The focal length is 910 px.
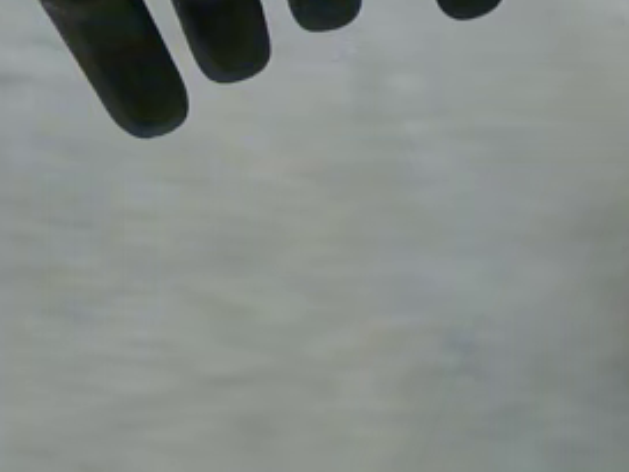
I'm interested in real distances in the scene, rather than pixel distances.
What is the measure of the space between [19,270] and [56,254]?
0.098 ft

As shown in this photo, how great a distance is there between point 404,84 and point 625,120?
0.407 metres

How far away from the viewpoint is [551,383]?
96.9 centimetres

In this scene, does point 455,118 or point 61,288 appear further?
point 455,118

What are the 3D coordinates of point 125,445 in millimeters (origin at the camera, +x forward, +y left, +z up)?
(684, 135, -154)

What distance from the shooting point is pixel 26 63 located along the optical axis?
29.48 inches

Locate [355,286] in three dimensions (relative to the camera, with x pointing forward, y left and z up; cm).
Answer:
(85.7, -4.1, -4.8)

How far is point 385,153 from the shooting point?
0.936 m

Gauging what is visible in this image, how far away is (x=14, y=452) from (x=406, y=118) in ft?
1.708

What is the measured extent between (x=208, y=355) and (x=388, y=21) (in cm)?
45.0

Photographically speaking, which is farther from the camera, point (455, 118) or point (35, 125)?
point (455, 118)

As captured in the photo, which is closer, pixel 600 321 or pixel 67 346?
pixel 67 346

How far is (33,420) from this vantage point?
0.656 meters

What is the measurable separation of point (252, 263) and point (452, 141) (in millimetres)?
314

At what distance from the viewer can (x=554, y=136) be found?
3.639 feet

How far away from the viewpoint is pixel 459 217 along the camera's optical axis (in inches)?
38.13

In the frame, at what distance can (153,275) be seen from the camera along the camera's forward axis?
0.745 meters

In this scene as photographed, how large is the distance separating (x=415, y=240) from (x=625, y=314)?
1.112 feet

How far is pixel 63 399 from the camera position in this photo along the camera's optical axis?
671 millimetres

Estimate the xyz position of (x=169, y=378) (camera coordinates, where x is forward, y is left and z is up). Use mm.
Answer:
(721, 109, -111)

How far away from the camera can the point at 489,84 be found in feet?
3.514
